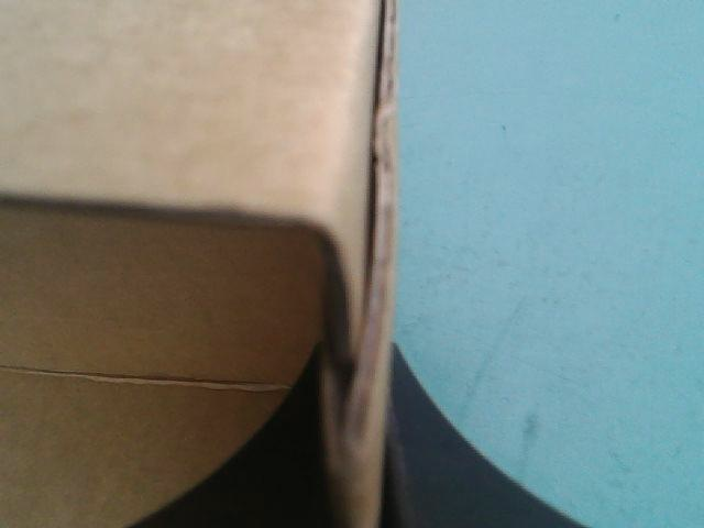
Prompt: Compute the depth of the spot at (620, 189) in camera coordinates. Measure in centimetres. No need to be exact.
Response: approximately 27 centimetres

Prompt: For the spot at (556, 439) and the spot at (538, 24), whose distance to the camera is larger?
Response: the spot at (538, 24)

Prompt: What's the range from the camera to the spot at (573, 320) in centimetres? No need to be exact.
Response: approximately 26 centimetres

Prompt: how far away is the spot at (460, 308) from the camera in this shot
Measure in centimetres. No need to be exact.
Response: approximately 26 centimetres

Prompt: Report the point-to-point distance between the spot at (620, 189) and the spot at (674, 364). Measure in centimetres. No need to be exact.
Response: approximately 9 centimetres

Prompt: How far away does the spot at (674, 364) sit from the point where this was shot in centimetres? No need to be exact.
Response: approximately 26 centimetres

